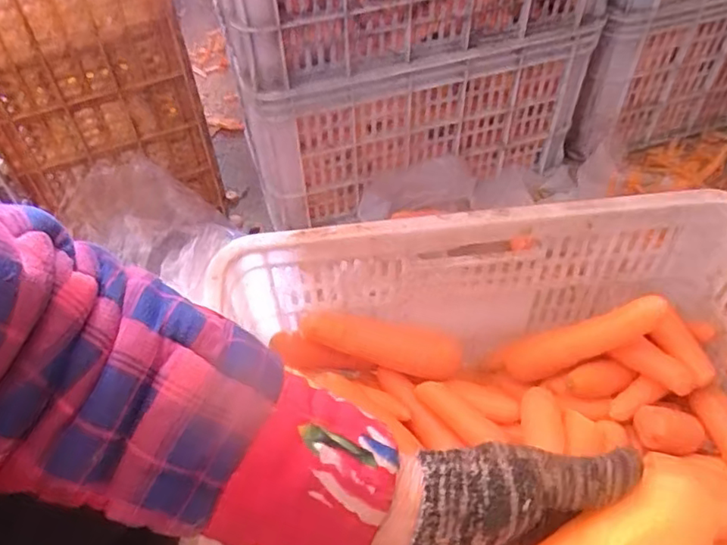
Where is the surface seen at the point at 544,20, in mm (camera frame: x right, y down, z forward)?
(244, -340, 820)

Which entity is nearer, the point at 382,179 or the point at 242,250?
the point at 242,250

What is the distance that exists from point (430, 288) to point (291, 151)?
0.32 metres

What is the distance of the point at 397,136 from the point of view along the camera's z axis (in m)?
0.88

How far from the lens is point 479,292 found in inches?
26.36

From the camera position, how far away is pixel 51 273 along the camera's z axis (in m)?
0.25

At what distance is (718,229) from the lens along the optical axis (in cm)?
60.2

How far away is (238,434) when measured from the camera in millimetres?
267

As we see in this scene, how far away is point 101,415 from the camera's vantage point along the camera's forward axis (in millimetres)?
255

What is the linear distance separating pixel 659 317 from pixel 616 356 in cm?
7.1

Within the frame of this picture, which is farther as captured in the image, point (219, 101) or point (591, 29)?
point (219, 101)

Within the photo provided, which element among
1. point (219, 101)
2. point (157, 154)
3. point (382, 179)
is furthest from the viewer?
point (219, 101)

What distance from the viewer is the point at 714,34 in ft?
3.06

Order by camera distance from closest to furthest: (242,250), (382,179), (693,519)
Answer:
(693,519), (242,250), (382,179)

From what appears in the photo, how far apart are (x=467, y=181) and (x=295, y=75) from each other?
328 millimetres

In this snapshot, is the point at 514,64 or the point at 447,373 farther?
the point at 514,64

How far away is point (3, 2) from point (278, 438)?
0.61 m

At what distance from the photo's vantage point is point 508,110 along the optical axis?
3.017 feet

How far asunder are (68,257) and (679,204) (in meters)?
0.55

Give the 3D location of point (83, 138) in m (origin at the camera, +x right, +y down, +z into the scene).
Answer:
(-0.374, -0.179, 0.777)

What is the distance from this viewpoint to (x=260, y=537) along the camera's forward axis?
27.3cm

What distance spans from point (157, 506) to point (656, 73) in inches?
38.52

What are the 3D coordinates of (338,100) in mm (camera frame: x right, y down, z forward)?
(-34, -229, 790)
